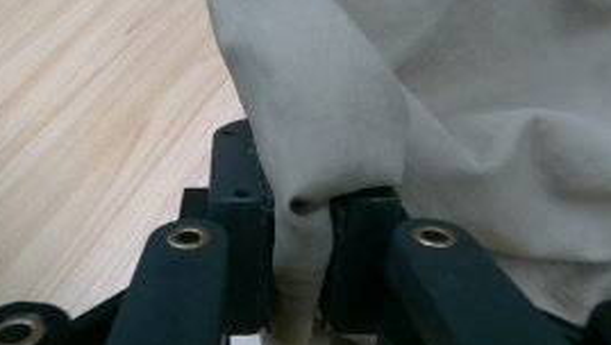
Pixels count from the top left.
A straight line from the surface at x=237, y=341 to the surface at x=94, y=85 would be 17 cm long.
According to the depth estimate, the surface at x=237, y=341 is 18 cm from the camera.
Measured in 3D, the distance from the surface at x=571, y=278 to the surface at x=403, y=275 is 9 cm.
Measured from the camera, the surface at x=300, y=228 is 9 cm away.
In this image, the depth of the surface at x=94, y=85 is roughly 27 cm.
